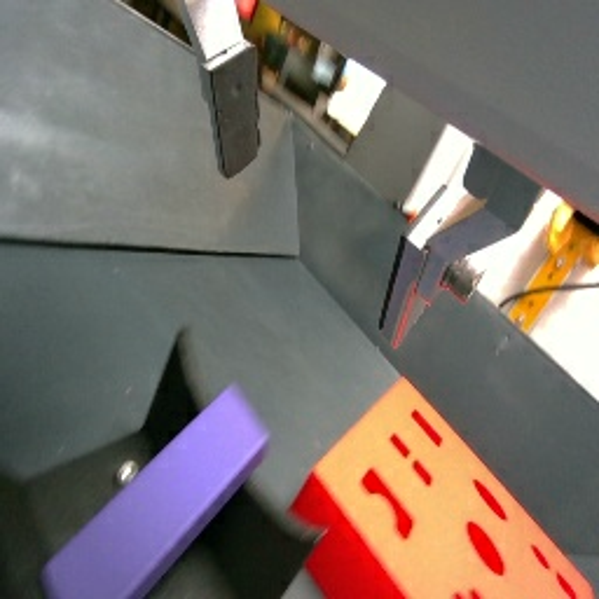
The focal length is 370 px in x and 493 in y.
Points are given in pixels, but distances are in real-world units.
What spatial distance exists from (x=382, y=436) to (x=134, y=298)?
0.801 feet

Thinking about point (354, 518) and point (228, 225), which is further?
point (228, 225)

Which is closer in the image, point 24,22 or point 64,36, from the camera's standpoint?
point 24,22

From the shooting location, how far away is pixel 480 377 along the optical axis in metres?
0.523

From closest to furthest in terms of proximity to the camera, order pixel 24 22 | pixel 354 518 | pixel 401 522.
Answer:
pixel 354 518, pixel 401 522, pixel 24 22

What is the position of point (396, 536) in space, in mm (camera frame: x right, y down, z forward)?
(70, 120, 245)

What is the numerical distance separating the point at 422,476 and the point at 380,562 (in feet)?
0.393

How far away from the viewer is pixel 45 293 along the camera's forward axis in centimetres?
28.4

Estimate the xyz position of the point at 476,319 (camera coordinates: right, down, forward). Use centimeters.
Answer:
(27.0, 2.2, 53.5)

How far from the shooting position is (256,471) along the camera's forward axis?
0.286 meters

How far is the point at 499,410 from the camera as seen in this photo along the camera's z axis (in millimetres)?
509

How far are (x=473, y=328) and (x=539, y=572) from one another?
0.267 meters

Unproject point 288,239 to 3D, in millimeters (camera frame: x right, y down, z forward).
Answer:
(-7, -78, 635)

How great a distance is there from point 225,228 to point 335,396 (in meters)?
0.227

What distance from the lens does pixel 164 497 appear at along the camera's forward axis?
170 millimetres

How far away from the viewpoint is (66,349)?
26.1 cm

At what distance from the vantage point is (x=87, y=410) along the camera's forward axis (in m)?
0.239

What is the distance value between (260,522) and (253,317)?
261mm

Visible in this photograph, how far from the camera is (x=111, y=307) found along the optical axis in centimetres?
31.4

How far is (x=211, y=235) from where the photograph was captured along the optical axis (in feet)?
1.573

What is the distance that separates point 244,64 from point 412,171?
0.582 m

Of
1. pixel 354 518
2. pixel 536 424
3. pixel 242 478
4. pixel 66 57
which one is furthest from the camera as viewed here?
pixel 536 424
